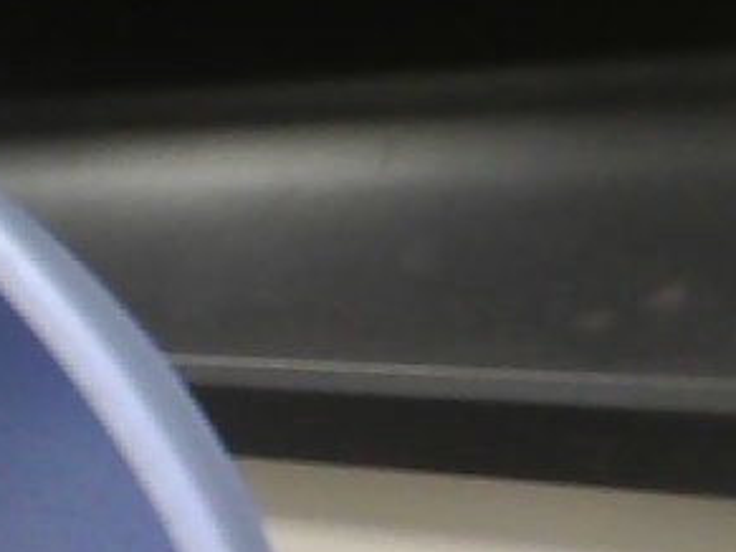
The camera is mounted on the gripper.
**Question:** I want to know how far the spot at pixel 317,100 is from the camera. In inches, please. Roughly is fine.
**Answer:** approximately 13 in

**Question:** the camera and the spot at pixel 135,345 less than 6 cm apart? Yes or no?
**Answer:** no

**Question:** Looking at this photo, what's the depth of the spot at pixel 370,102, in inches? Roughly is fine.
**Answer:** approximately 13 in

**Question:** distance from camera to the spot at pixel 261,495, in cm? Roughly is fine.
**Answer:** approximately 37 cm

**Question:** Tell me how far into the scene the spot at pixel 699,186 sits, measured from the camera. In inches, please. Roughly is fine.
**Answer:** approximately 11 in

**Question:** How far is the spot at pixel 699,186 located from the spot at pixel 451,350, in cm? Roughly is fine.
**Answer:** approximately 7 cm

